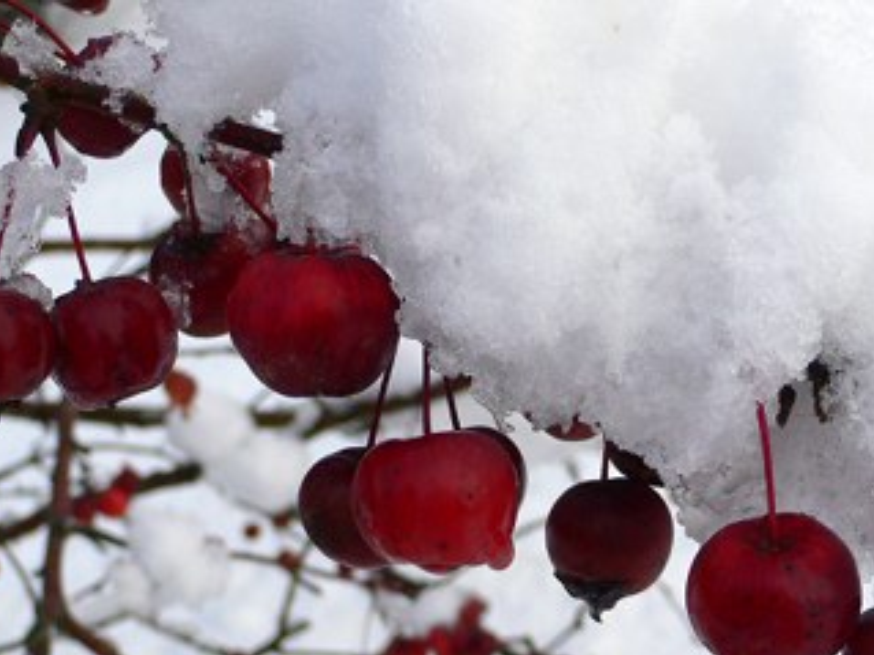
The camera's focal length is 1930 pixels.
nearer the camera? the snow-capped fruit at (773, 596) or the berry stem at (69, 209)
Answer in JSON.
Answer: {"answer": "snow-capped fruit"}
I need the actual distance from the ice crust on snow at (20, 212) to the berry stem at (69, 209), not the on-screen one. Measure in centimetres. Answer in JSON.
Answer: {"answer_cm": 0.8}
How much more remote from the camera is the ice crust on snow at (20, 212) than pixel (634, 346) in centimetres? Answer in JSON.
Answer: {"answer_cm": 3.6}
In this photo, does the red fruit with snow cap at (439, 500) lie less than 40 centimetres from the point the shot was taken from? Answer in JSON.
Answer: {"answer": true}
